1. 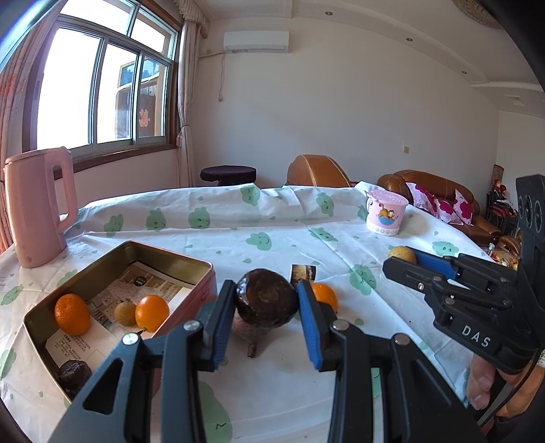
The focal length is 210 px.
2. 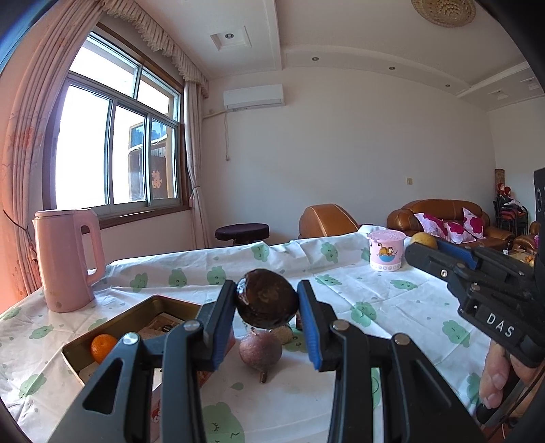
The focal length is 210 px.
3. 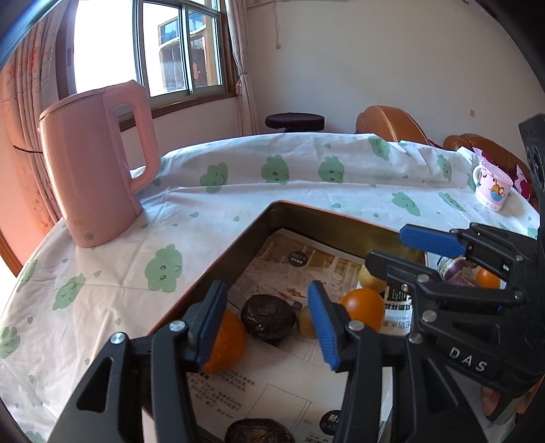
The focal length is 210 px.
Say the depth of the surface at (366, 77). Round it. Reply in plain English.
The distance between the lens and the surface at (366, 77) is 1.62 meters.

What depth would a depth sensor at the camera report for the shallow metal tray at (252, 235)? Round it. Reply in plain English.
The depth at the shallow metal tray at (252, 235) is 0.18 meters.

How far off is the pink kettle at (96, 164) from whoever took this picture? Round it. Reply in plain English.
The depth at the pink kettle at (96, 164) is 0.19 meters.

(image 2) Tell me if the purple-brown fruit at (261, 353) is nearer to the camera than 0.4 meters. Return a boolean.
True

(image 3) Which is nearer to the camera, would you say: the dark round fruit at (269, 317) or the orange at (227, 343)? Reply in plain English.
Out of the dark round fruit at (269, 317) and the orange at (227, 343), closest to the camera is the orange.

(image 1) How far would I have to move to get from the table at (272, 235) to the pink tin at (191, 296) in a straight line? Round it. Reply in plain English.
The pink tin at (191, 296) lies at a distance from the table at (272, 235) of about 0.24 meters.

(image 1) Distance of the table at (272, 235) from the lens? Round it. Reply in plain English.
The range from the camera to the table at (272, 235) is 0.39 meters.

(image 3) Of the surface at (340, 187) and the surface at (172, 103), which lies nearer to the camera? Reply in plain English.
Of the surface at (340, 187) and the surface at (172, 103), the shallower in depth is the surface at (340, 187).

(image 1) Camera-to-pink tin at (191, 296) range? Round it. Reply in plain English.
Along the camera's viewing axis, the pink tin at (191, 296) is 0.17 meters out.

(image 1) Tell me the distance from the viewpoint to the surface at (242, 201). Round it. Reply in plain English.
The z-distance from the camera to the surface at (242, 201) is 0.44 meters.

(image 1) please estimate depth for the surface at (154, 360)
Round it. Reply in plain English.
From where the picture was taken, the surface at (154, 360) is about 0.06 meters away.

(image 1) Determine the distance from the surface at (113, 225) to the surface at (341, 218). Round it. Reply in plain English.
In the real scene, the surface at (113, 225) and the surface at (341, 218) are separated by 0.51 meters, point to point.

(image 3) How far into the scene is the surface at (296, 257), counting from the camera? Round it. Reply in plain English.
The surface at (296, 257) appears at a camera distance of 0.20 meters.

